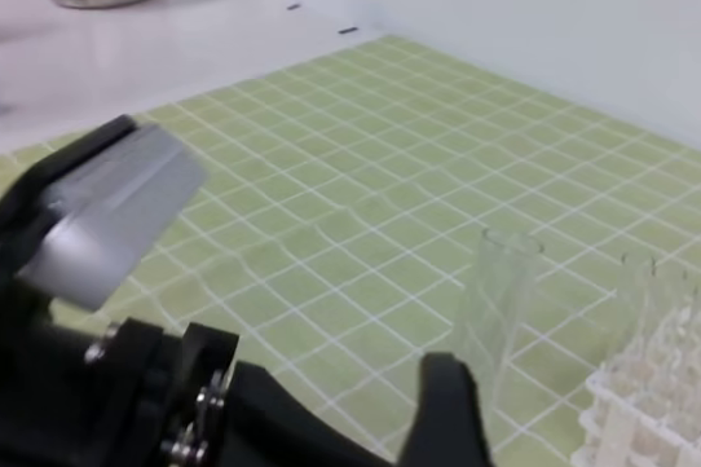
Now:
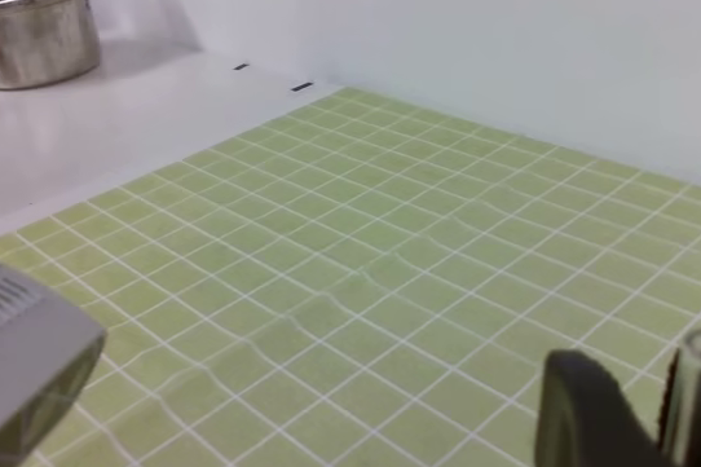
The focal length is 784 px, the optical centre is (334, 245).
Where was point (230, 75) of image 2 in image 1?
[283, 14]
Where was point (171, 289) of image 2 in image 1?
[213, 192]
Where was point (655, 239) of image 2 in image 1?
[646, 191]
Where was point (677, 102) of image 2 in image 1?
[686, 71]
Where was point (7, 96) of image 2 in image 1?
[76, 13]
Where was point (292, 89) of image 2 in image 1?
[339, 32]
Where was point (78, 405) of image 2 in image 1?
[128, 274]
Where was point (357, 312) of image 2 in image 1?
[373, 225]
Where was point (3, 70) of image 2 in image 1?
out of view
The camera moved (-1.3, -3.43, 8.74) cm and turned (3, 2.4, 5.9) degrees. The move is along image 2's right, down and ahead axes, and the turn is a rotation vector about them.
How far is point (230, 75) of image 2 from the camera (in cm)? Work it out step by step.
Match in image 1: (283, 14)
Lens distortion: small
With the camera's turn undone = (283, 14) rotated by (-3, -2.4, -5.9) degrees = (230, 65)
Shift in y = 65 − 75 = -10 px
Pixels from centre = 65 − 245 = -180 px
Depth = (focal length × move down − pixels from centre × move ahead) / shift = (784 × (-3.43) − (-180) × 8.74) / (-10) = (-2689.12 − (-1573.2)) / (-10) = -1115.92 / (-10) = 111.6 cm
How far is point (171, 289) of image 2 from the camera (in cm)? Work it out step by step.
Match in image 1: (213, 192)
Lens distortion: small
With the camera's turn undone = (213, 192) rotated by (-3, -2.4, -5.9) degrees = (177, 247)
Shift in y = 247 − 289 = -42 px
Pixels from centre = 247 − 245 = 2 px
Depth = (focal length × move down − pixels from centre × move ahead) / shift = (784 × (-3.43) − 2 × 8.74) / (-42) = (-2689.12 − 17.48) / (-42) = -2706.6 / (-42) = 64.4 cm
